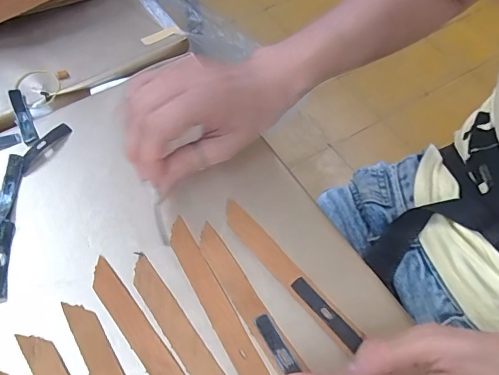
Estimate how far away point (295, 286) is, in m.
0.276
